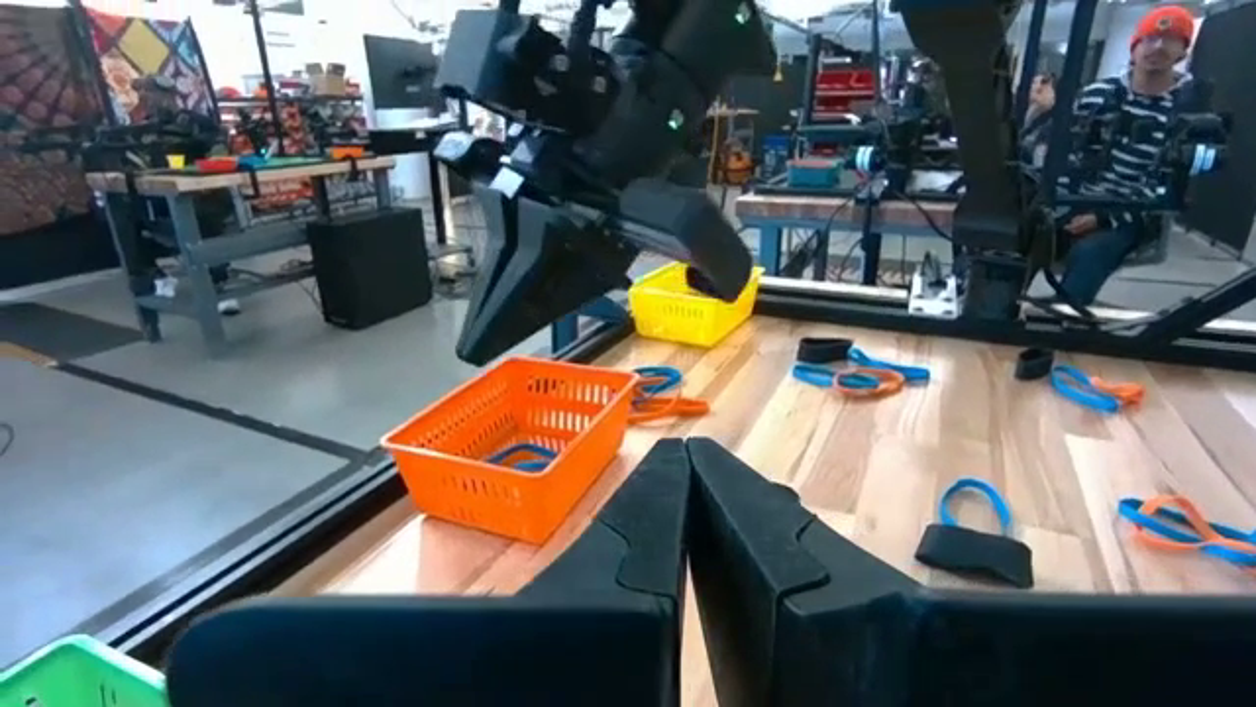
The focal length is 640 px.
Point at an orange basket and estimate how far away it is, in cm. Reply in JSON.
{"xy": [546, 403], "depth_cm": 49.2}
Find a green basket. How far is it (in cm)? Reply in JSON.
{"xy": [75, 674], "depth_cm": 23.1}
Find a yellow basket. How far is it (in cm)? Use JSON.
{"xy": [687, 317], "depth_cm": 66.6}
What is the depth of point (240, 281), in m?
3.479
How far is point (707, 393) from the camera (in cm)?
56.6
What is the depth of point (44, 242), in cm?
374.2
